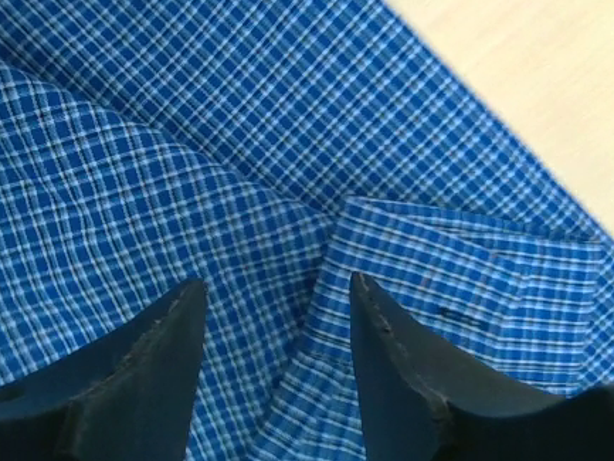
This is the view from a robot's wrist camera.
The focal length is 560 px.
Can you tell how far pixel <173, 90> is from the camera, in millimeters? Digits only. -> 185
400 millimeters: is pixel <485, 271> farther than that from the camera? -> Nope
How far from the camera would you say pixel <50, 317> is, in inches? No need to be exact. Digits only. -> 7
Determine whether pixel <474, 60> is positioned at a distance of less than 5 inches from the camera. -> Nope
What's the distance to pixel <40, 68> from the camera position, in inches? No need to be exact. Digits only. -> 7
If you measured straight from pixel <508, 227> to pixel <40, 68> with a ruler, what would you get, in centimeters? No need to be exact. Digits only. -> 17
